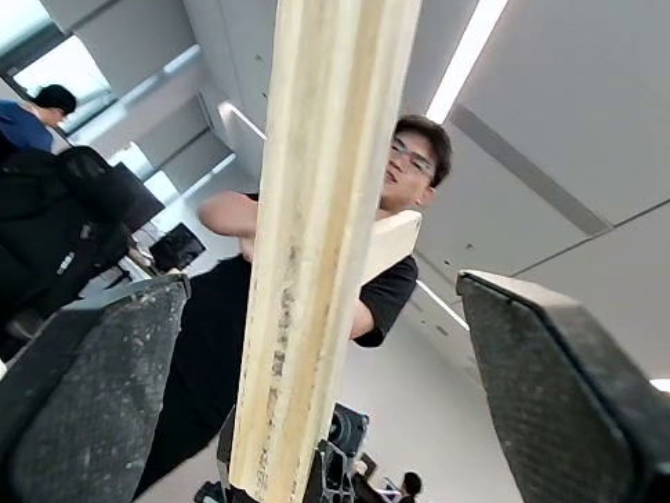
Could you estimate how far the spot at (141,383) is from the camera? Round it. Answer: I'd say 0.08 meters.
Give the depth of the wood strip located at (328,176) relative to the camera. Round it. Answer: Maybe 0.13 meters.
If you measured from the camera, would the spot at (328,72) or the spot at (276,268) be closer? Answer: Looks like the spot at (328,72).
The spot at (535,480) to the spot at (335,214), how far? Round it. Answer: It comes to 0.08 meters.
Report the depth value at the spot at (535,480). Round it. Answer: It's about 0.07 meters away.
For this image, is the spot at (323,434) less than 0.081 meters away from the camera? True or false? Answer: False
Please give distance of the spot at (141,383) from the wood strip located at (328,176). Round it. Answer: 0.08 meters or so.
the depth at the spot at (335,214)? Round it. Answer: Close to 0.13 meters.
